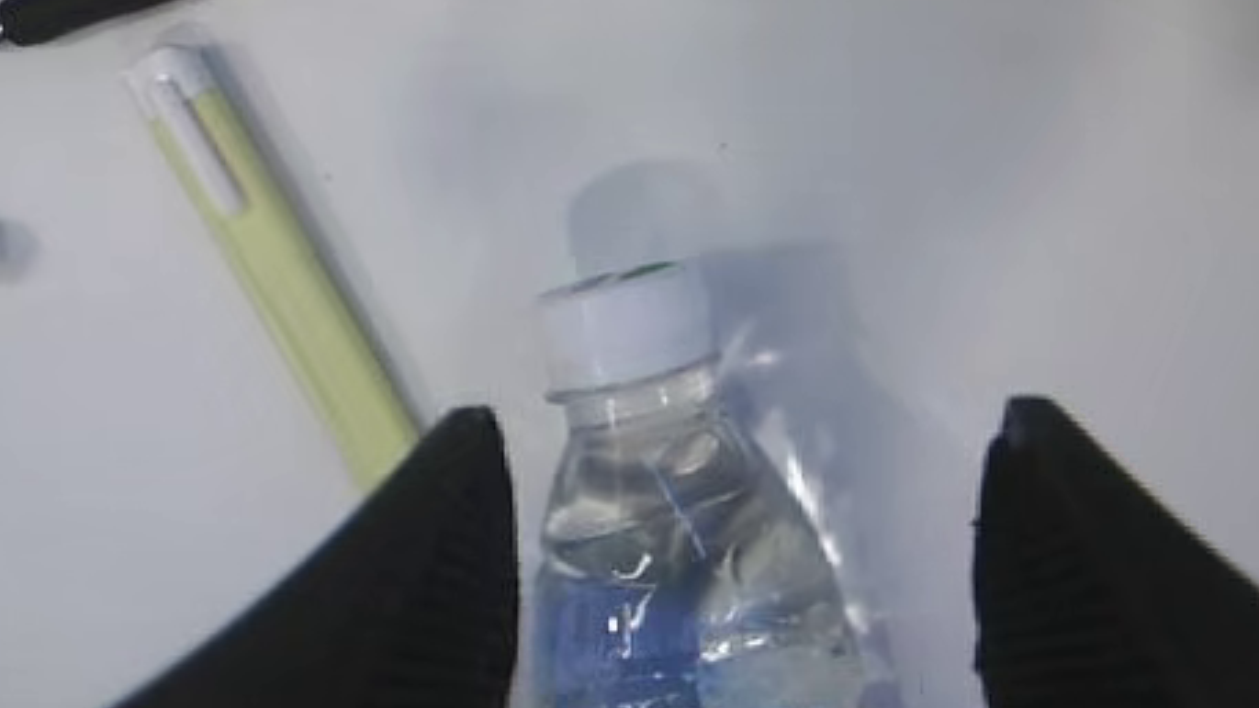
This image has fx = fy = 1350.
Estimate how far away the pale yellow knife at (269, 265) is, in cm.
27.0
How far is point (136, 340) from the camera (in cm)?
28.7
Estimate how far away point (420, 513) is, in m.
0.095
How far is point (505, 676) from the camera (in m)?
0.113
